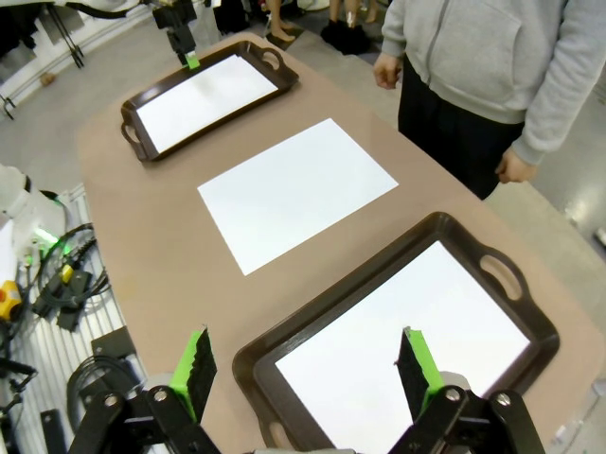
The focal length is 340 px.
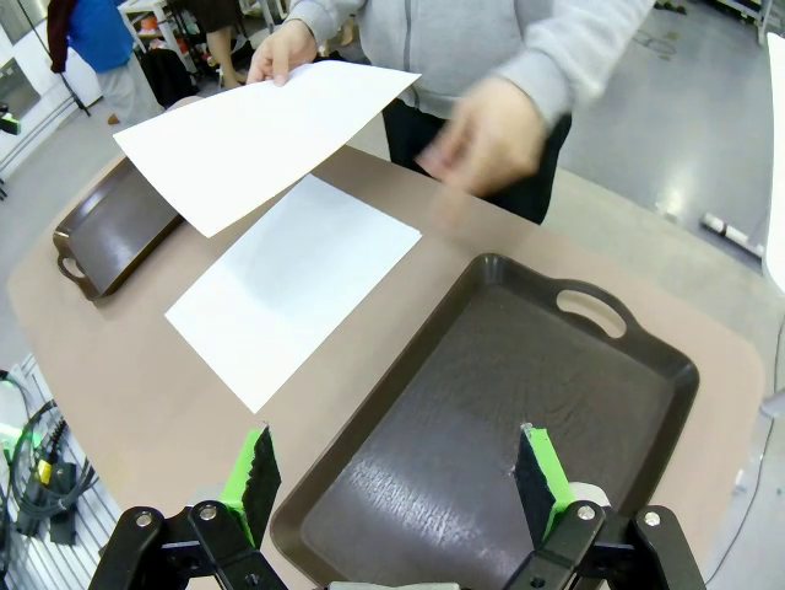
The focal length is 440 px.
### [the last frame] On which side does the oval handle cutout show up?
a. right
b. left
a.

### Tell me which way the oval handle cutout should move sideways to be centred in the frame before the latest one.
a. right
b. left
b.

